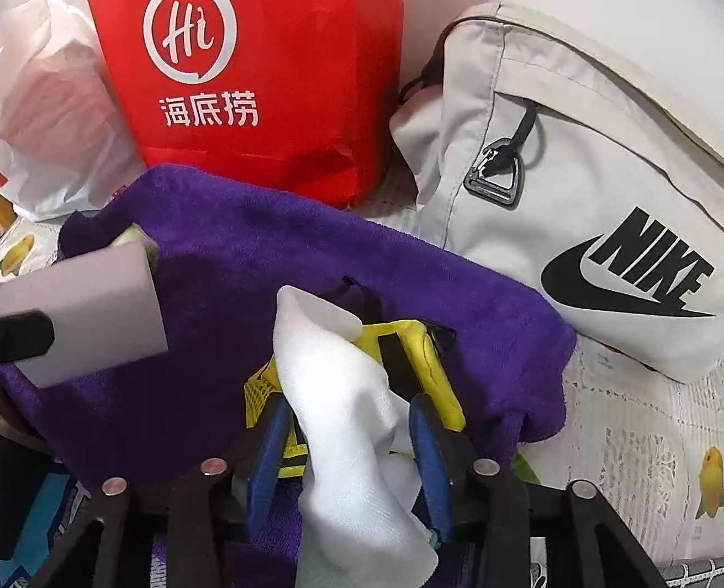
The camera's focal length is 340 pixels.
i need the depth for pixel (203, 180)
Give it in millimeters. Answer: 239 millimeters.
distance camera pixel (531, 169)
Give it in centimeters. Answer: Roughly 16.1 centimeters from the viewpoint.
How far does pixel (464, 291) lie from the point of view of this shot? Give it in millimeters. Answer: Approximately 192 millimeters.
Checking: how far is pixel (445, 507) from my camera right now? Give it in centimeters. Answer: 6.6 centimeters or so.
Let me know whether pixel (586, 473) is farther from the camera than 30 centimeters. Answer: No
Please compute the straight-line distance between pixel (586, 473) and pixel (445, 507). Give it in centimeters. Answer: roughly 15.3 centimeters
